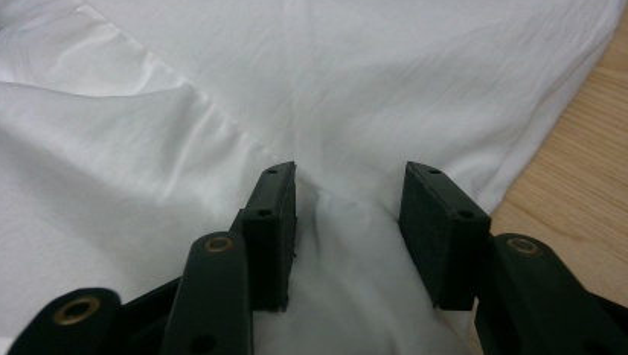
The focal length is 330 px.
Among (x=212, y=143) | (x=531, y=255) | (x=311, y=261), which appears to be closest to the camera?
(x=531, y=255)

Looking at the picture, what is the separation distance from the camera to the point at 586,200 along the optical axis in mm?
120

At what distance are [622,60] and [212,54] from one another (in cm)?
18.8

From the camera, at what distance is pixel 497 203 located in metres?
0.104

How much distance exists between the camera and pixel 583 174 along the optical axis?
0.407ft

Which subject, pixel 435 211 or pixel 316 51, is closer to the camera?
pixel 435 211

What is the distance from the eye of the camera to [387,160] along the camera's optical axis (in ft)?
0.379

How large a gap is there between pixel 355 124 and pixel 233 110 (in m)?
0.054

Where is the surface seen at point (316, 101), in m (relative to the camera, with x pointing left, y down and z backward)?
(-0.001, -0.031, -0.134)

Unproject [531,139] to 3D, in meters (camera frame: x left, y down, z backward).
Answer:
(-0.071, -0.013, -0.108)

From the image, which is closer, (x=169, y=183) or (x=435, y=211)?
(x=435, y=211)

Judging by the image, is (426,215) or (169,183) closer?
(426,215)

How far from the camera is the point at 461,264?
0.072m

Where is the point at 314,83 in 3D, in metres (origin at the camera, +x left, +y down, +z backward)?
(0.000, -0.040, -0.139)

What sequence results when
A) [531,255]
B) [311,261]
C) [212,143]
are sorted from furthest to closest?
[212,143]
[311,261]
[531,255]

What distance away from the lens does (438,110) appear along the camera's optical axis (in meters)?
0.120

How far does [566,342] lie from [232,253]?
5.6cm

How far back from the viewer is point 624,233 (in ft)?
0.373

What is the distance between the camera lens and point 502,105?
0.112 meters

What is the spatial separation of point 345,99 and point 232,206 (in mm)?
60

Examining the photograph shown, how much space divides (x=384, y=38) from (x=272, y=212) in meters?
0.106

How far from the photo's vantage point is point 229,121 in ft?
0.462

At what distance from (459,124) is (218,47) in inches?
4.65
